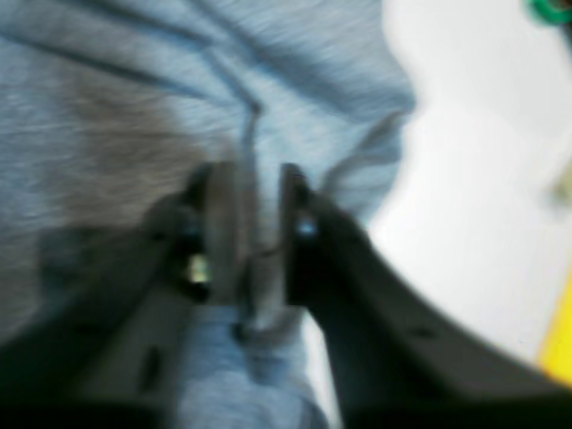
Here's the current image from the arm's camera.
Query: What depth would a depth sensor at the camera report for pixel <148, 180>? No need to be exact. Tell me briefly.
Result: 6 in or so.
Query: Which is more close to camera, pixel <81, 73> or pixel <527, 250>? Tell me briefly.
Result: pixel <81, 73>
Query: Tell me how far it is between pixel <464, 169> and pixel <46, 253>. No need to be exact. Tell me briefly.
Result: Estimated: 11 in.
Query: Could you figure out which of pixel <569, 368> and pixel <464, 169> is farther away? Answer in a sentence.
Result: That's pixel <569, 368>.
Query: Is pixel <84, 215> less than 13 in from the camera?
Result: Yes
